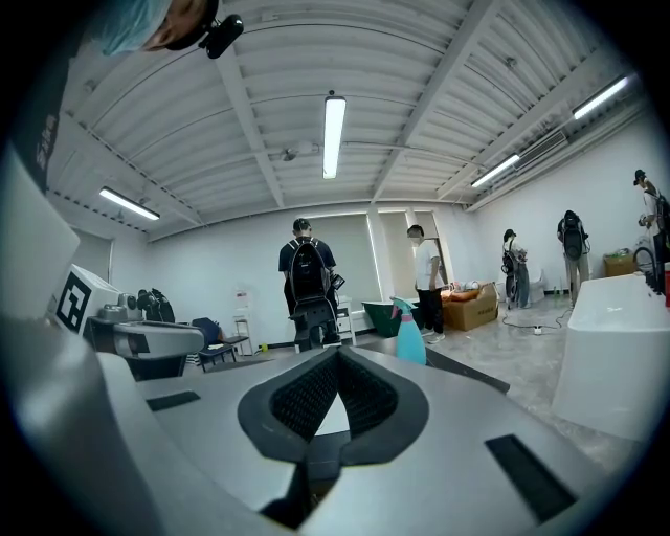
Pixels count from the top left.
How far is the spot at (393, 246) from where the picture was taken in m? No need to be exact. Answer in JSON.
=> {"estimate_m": 3.5}
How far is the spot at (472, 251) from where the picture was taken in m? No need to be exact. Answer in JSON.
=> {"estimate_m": 3.5}
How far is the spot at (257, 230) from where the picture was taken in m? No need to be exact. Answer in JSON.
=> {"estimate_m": 3.1}
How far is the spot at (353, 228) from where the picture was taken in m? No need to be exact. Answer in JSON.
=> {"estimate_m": 3.5}
